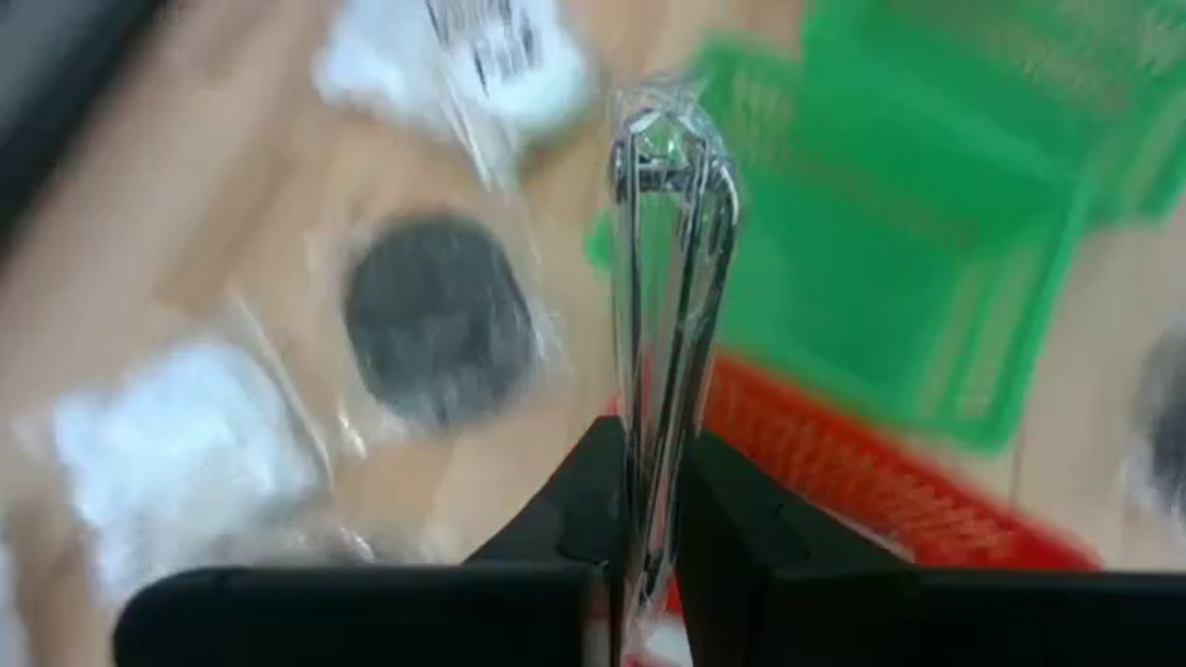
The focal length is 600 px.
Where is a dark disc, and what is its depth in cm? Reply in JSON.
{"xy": [438, 315], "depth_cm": 25.2}
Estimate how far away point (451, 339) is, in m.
0.249
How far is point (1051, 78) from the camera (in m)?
0.287
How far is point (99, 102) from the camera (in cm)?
29.5
